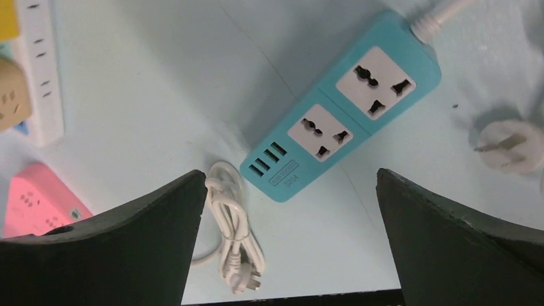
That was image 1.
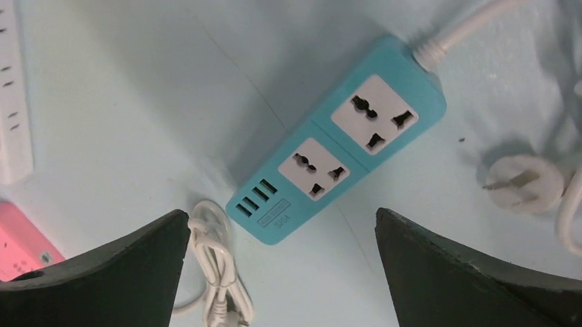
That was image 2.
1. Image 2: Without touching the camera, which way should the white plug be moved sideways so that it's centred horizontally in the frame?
left
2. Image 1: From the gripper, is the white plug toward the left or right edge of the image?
right
